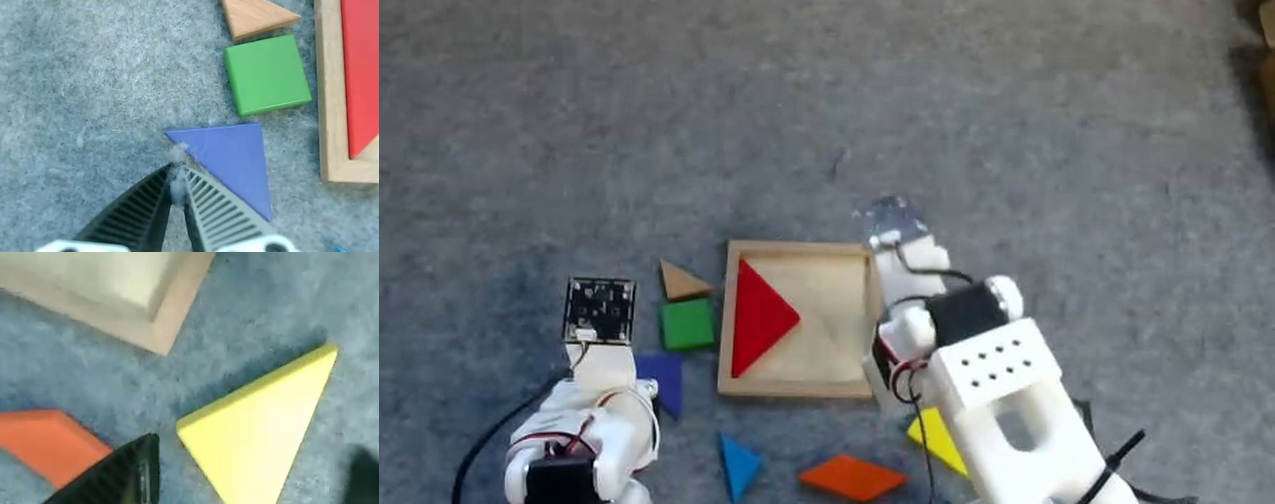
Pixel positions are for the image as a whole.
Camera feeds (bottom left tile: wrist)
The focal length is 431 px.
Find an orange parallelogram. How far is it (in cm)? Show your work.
Pixel: (41, 441)
Endpoints: (22, 461), (58, 410)
Size in pixels = sqrt((58 - 22)**2 + (461 - 410)**2) = 62 px
Actual size ~ 2.6 cm
Distance = focal length * actual size / size in pixels = 431 * 2.6 / 62 = 18.1 cm
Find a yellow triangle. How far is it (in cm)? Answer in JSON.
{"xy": [263, 429], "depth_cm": 16.7}
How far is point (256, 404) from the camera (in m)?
0.163
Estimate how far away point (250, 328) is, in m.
0.163
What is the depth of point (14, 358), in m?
0.169
